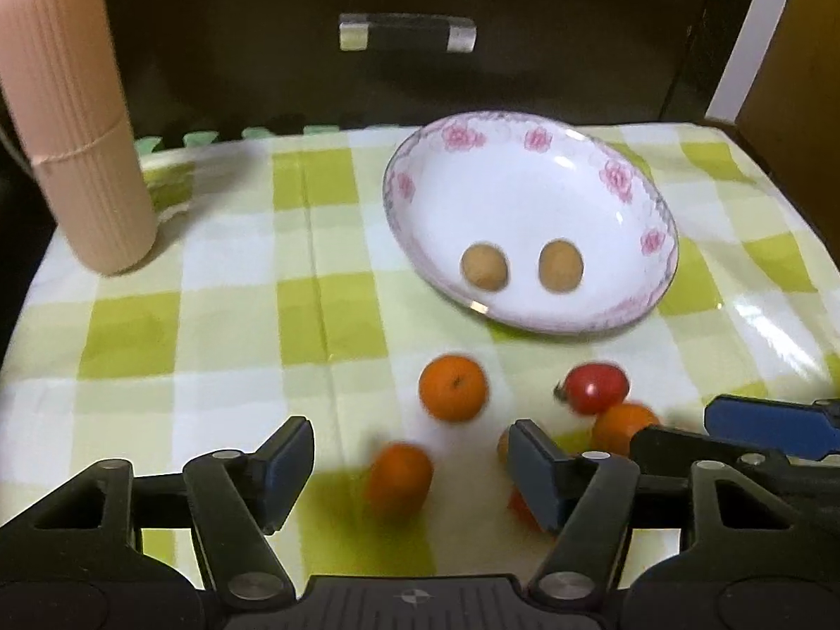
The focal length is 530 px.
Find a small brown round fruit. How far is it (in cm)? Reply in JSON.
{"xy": [558, 266], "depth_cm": 28.6}
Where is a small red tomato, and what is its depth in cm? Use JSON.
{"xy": [593, 387], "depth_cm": 25.0}
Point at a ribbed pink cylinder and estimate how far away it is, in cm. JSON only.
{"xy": [41, 8], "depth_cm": 14.9}
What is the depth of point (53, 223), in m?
0.305
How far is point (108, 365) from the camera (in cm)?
24.6
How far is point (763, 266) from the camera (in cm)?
33.6
